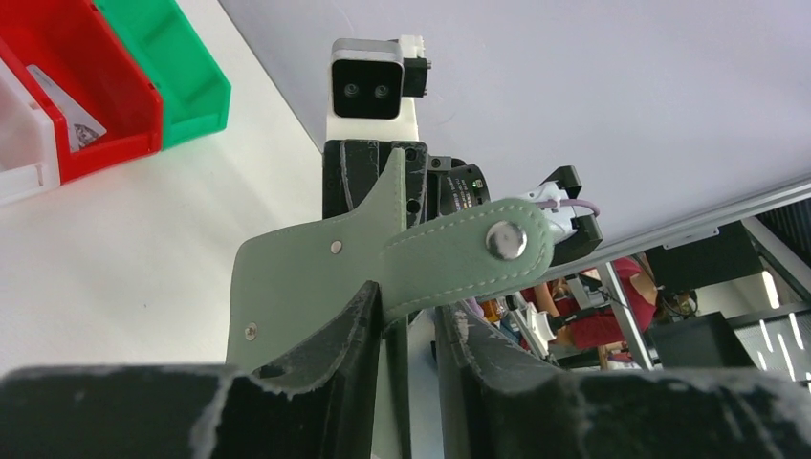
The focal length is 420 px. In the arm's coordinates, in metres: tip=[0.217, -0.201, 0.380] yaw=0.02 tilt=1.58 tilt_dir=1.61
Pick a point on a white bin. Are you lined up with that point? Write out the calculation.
White bin: pixel (29, 163)
Where the gripper would land if lowered straight down: (285, 332)
Error right in the image ≈ -0.108 m
Error up in the image ≈ 0.200 m
Image right, in the arm's axes = (cos(yaw), sin(yaw)) = (cos(0.02), sin(0.02)) = (1.000, 0.020)
Image up, in the arm's axes = (-sin(yaw), cos(yaw)) = (-0.020, 1.000)
Move = error right * image right + error up * image up = -0.108 * (1.000, 0.020) + 0.200 * (-0.020, 1.000) = (-0.112, 0.198) m
Target = tip + move = (0.217, -0.201) + (-0.112, 0.198) = (0.105, -0.003) m
Length of the move = sqrt((-0.112)^2 + 0.198^2) = 0.227 m
Lined up (within 0.02 m)? 0.227 >= 0.02, so no
